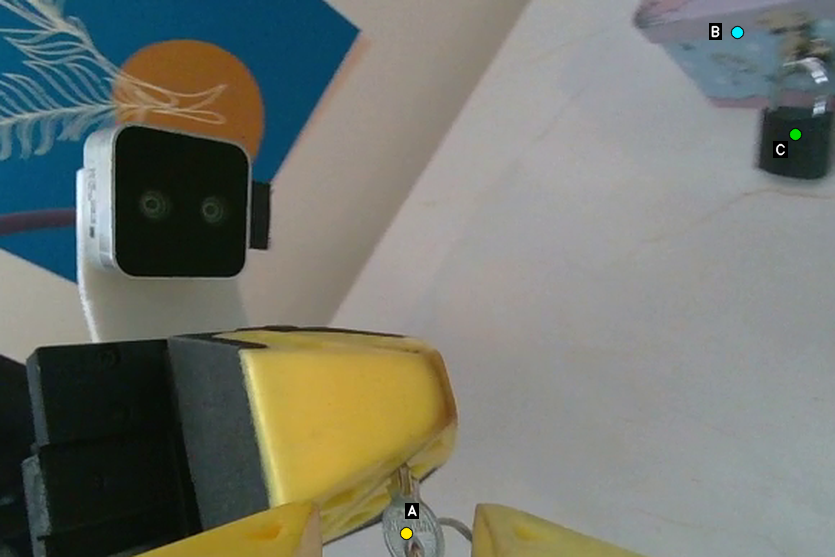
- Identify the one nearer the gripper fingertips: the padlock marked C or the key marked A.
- The key
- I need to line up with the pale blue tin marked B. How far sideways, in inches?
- 6.1 inches right
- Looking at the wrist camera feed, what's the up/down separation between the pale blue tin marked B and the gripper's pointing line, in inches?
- 3.1 inches up
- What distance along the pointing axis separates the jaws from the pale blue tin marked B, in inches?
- 8.6 inches
